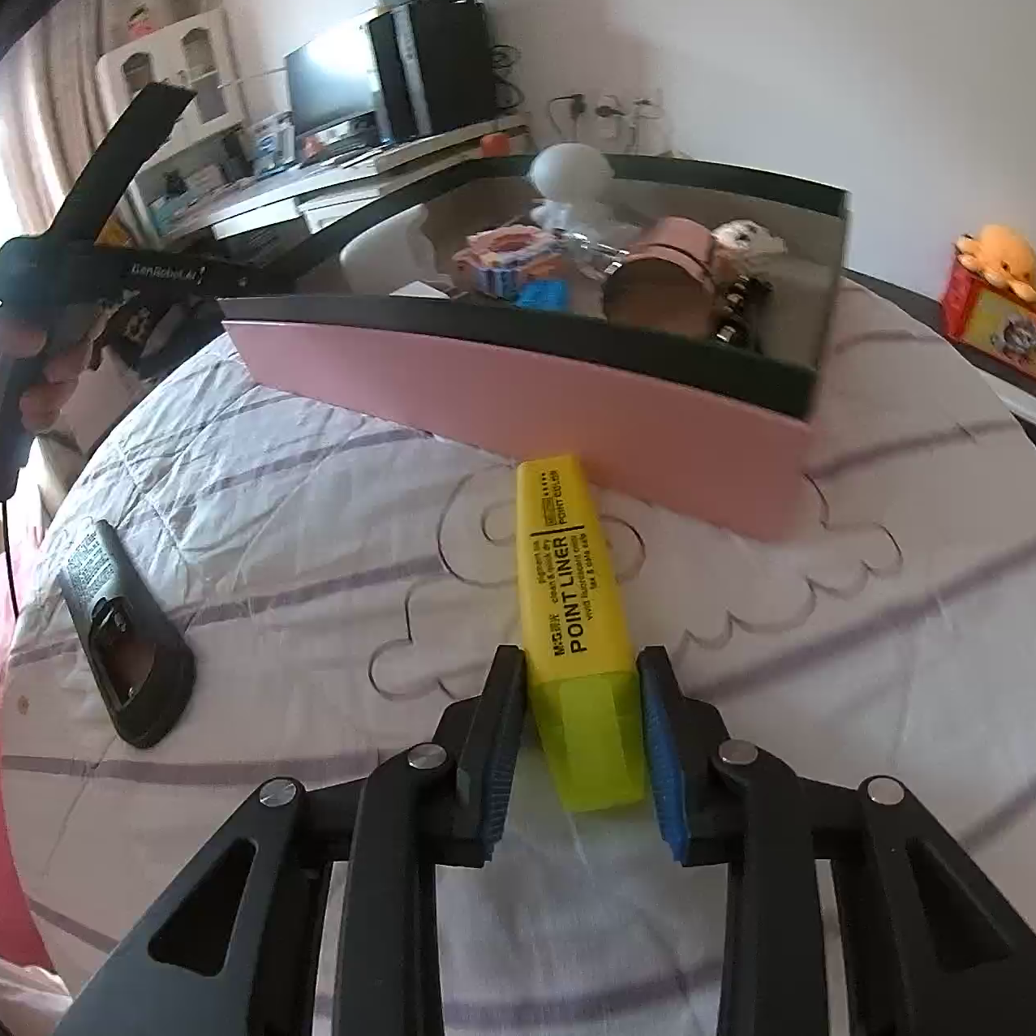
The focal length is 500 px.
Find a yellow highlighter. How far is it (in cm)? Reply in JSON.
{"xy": [585, 697], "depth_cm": 10.3}
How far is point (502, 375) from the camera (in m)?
0.14
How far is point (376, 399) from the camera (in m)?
0.19
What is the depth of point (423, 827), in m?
0.06
